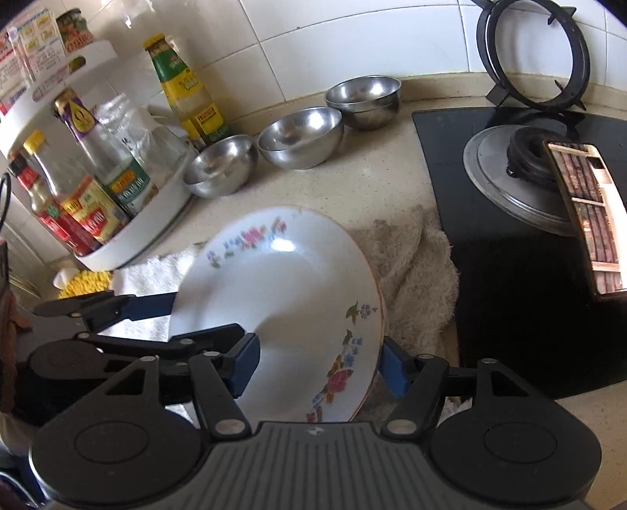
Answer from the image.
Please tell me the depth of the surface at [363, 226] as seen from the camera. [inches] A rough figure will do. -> 11 inches
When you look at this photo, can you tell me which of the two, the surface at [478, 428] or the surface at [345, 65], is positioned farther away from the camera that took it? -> The surface at [345, 65]
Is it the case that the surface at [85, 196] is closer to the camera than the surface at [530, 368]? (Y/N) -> N
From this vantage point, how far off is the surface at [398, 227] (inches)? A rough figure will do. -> 10 inches
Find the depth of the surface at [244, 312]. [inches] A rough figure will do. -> 7 inches
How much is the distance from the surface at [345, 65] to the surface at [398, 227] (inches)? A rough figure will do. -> 13 inches
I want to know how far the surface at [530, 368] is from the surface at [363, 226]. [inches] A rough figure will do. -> 8 inches
